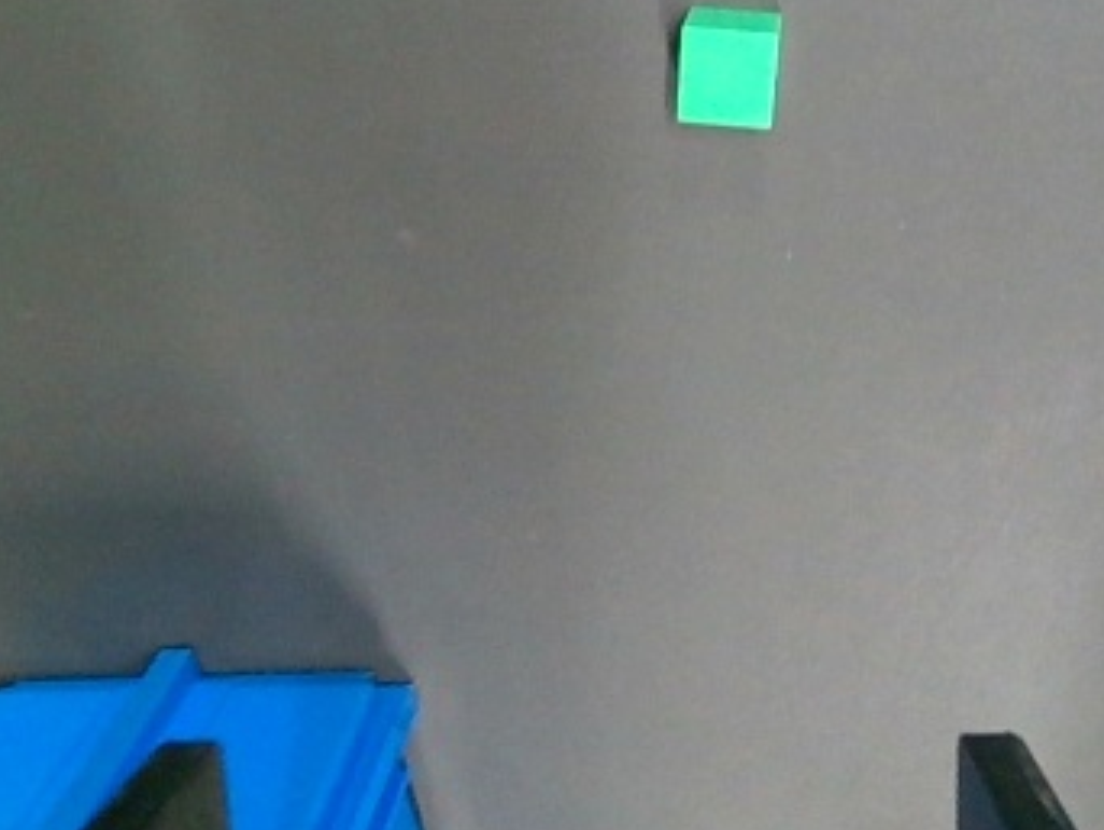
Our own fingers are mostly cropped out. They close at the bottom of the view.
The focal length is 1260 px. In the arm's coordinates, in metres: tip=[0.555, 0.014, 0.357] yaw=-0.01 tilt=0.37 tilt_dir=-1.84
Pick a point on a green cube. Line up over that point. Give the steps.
Green cube: pixel (724, 43)
Where the gripper would land: (732, 129)
Gap right in the image ~ -0.002 m
Gap up in the image ~ 0.031 m
Image right, in the arm's axes = (cos(yaw), sin(yaw)) = (cos(-0.01), sin(-0.01)) = (1.000, -0.010)
Image up, in the arm's axes = (-sin(yaw), cos(yaw)) = (0.010, 1.000)
Move = gap right * image right + gap up * image up = -0.002 * (1.000, -0.010) + 0.031 * (0.010, 1.000) = (-0.002, 0.031) m
Target = tip + move = (0.555, 0.014) + (-0.002, 0.031) = (0.553, 0.045) m
Length of the move = sqrt((-0.002)**2 + 0.031**2) = 0.031 m
Lined up before the move (within 0.02 m)? 0.031 >= 0.02, so no
